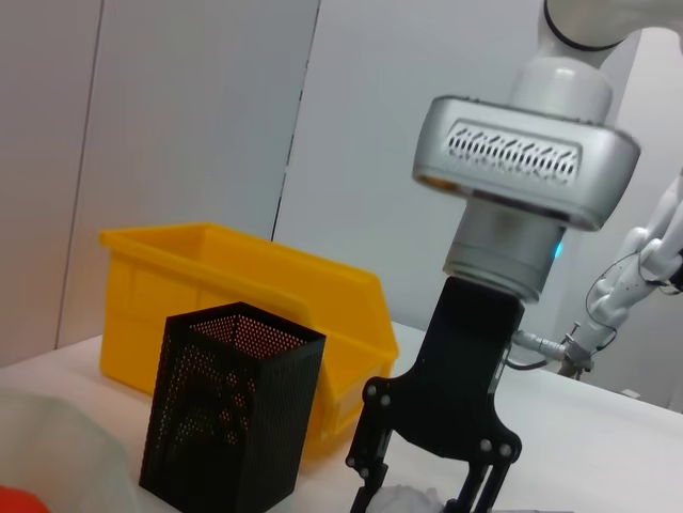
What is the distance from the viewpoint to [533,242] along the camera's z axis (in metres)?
0.305

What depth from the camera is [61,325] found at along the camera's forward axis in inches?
21.94

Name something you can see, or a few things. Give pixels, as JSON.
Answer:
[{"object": "small white paper ball", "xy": [411, 501]}]

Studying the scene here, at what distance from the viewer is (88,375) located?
0.526 metres

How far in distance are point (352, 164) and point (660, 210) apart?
1.410 m

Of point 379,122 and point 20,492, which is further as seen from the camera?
point 379,122

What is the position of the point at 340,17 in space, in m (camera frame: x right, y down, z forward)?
(0.009, -0.313, 0.847)

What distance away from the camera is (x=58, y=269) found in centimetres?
53.5

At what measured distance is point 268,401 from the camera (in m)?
0.365

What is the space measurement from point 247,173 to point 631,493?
524 millimetres

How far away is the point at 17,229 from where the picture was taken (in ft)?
1.591

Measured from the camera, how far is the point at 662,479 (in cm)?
57.0

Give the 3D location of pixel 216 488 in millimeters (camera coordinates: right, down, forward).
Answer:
(-67, 130, 370)

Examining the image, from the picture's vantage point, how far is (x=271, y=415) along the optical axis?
1.223 feet

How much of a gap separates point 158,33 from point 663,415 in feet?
2.160

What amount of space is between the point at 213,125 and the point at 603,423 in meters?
0.507

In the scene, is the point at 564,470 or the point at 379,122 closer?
the point at 564,470
